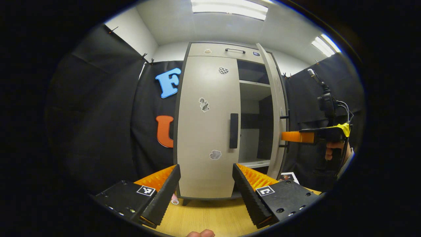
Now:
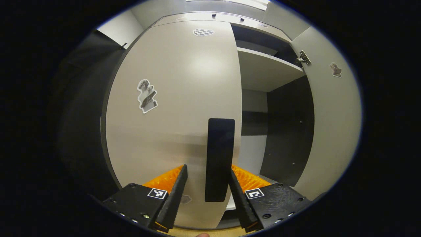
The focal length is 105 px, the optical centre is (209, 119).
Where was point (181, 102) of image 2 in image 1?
[219, 108]
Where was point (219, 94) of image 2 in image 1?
[233, 105]
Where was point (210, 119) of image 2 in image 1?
[231, 114]
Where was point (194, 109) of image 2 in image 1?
[224, 111]
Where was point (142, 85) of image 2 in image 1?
[201, 100]
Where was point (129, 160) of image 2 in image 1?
[193, 133]
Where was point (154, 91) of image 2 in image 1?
[207, 103]
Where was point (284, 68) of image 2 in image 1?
[265, 88]
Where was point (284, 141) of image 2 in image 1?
[269, 130]
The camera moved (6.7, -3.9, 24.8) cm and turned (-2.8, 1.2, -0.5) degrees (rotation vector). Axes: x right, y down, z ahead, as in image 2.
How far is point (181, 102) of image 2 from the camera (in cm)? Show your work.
Match in image 1: (219, 108)
Lens distortion: small
Corrected for the turn = (219, 108) rotated by (2.8, -1.2, 0.5) degrees = (217, 103)
Disparity in x = 217 - 181 = 36 px
Pixels from centre = 217 - 209 = 8 px
Depth = (focal length * move right - pixels from centre * move ahead) / disparity = (105 * 6.7 - 8 * 24.8) / 36 = (703.5 - 198.4) / 36 = 505.1 / 36 = 14.0 cm
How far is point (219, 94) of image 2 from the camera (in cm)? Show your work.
Match in image 1: (233, 105)
Lens distortion: too large to triangulate
Depth ~ 14.0 cm
